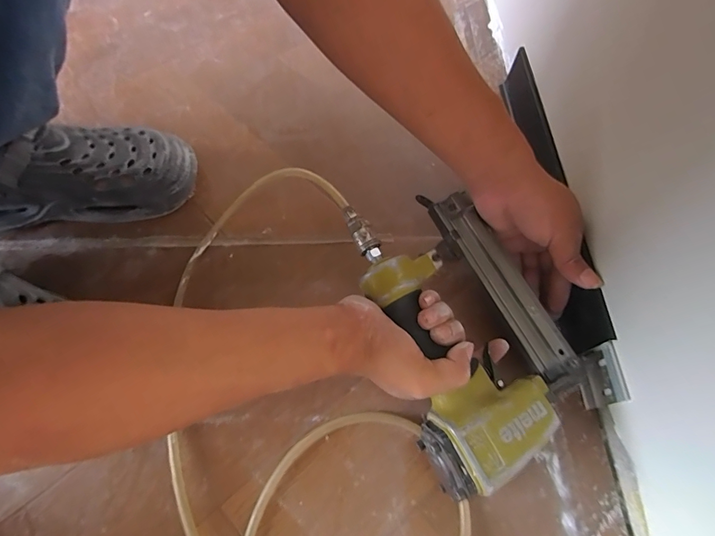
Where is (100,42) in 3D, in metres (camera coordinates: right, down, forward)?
(-0.417, -0.365, 0.633)

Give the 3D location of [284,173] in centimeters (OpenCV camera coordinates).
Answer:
(-7.9, -10.2, 42.2)

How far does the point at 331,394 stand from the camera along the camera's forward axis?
380mm

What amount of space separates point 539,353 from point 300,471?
0.240m

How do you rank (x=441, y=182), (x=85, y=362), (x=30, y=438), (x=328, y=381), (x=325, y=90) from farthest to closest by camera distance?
1. (x=325, y=90)
2. (x=441, y=182)
3. (x=328, y=381)
4. (x=85, y=362)
5. (x=30, y=438)

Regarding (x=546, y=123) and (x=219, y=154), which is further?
(x=219, y=154)

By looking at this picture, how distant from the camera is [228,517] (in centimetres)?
33.5

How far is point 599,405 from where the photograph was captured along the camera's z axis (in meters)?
0.359

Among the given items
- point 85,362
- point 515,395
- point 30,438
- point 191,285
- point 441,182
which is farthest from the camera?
point 441,182

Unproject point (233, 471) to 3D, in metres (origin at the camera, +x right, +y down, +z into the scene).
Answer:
(-0.112, 0.184, 0.352)

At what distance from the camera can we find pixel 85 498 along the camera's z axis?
34.3 centimetres

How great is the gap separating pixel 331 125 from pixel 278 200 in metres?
0.143

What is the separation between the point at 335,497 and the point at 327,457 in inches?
1.28

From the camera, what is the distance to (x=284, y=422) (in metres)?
0.367

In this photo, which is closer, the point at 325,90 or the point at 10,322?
the point at 10,322

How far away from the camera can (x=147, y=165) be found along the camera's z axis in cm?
44.3

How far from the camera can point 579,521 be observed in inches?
12.85

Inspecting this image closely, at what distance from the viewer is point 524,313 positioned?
36.3 centimetres

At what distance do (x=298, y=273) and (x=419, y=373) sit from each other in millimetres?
201

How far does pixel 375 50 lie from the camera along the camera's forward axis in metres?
0.290

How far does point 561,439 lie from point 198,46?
72.5 centimetres

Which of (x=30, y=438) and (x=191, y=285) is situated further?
(x=191, y=285)

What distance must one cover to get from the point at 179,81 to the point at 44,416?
0.551 meters
